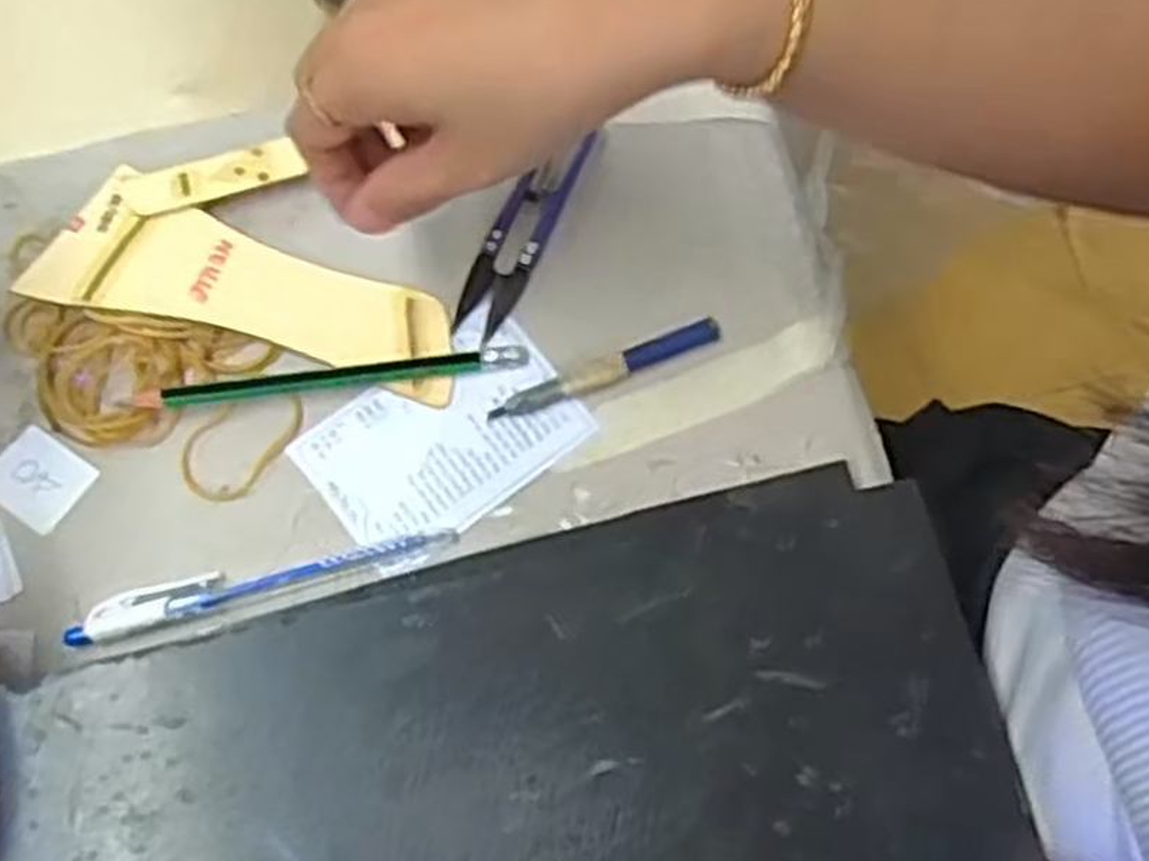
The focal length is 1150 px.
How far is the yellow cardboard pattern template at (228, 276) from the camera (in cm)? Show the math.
Edge pixels: (41, 252), (448, 344)
True span across the line of sight ≈ 15.7 cm
Apparent span = √((448 - 41)² + (344 - 252)²) = 417 px
Distance = focal length × true span / apparent span = 1150 × 15.7 / 417 = 43.3 cm
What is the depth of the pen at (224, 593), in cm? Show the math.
Edge pixels: (62, 636), (453, 529)
True span across the line of sight ≈ 14.2 cm
Apparent span = √((453 - 62)² + (636 - 529)²) = 405 px
Distance = focal length × true span / apparent span = 1150 × 14.2 / 405 = 40.3 cm
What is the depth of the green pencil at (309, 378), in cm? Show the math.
Edge pixels: (136, 401), (528, 355)
True span across the line of sight ≈ 14.3 cm
Apparent span = √((528 - 136)² + (401 - 355)²) = 395 px
Distance = focal length × true span / apparent span = 1150 × 14.3 / 395 = 41.6 cm
